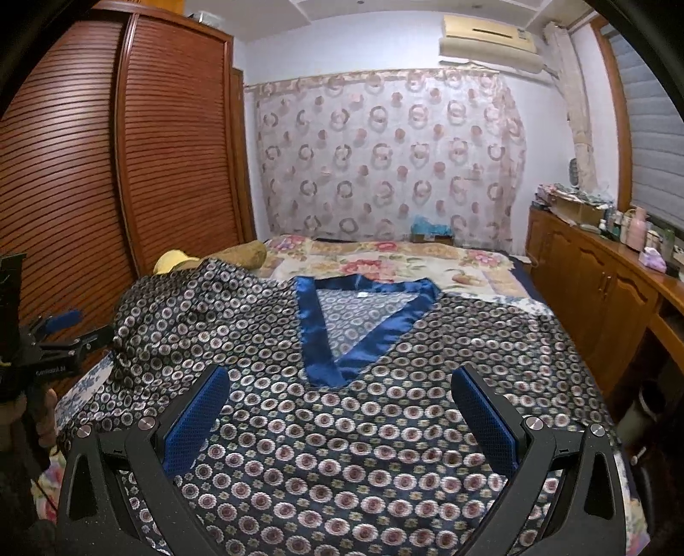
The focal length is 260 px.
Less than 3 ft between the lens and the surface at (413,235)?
No.
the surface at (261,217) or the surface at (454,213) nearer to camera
The surface at (454,213).
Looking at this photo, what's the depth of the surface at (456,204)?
6.1 ft.
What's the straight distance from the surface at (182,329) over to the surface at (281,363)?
0.5 ft.
